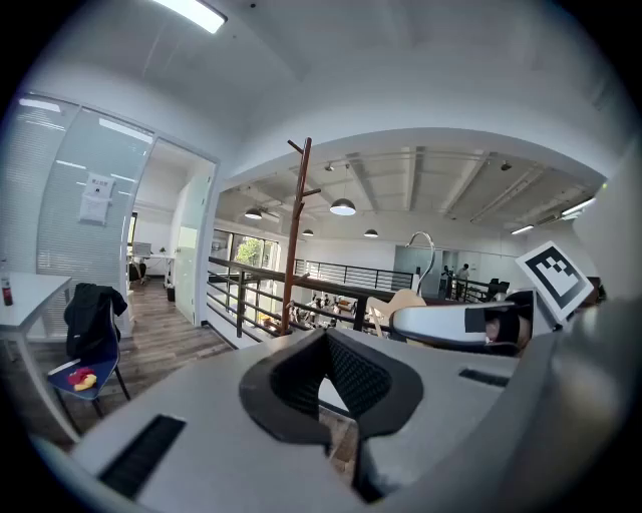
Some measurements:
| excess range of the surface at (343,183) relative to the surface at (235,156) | 2.45 m |
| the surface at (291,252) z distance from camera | 0.63 m |
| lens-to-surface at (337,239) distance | 6.68 m |
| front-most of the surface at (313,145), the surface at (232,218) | the surface at (313,145) |
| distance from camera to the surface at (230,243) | 4.99 m |
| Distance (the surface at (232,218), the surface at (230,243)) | 0.99 m |
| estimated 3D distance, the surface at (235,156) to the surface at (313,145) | 1.52 m |
